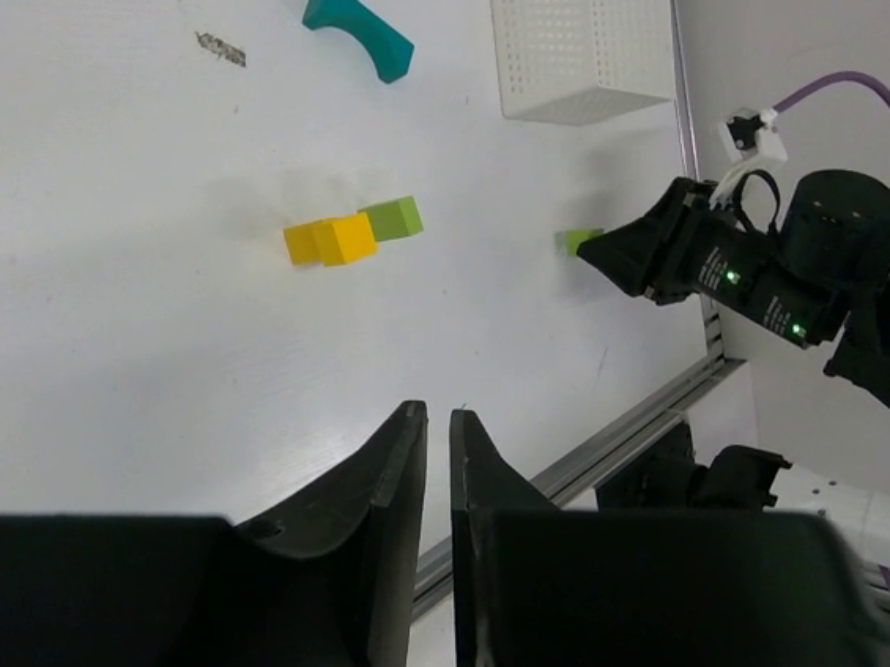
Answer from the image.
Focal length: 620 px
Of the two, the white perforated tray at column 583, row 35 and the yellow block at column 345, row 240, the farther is the white perforated tray.
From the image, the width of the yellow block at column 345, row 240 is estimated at 3 centimetres.
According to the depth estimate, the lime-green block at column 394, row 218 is 42 centimetres from the camera.
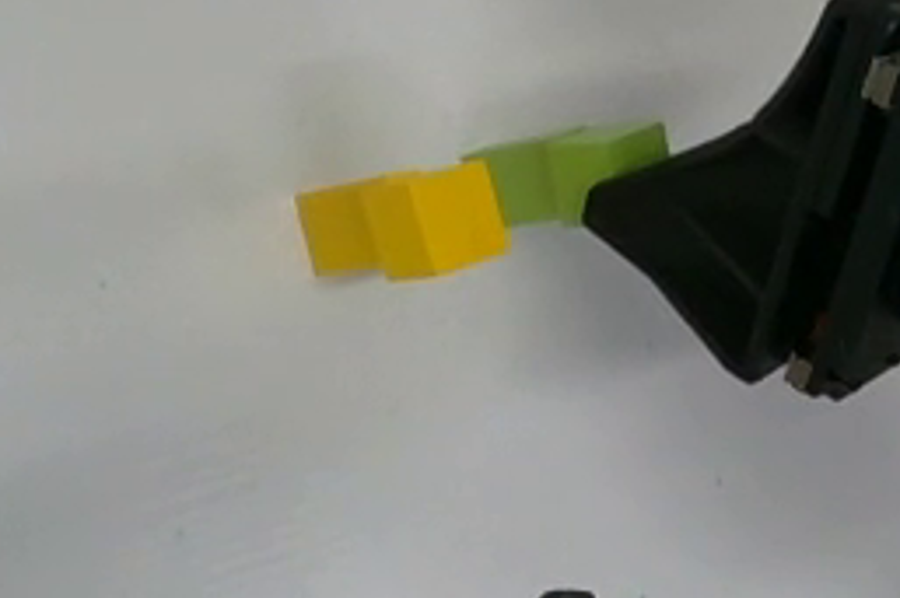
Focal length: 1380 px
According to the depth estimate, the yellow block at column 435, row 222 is 35 centimetres from the camera.
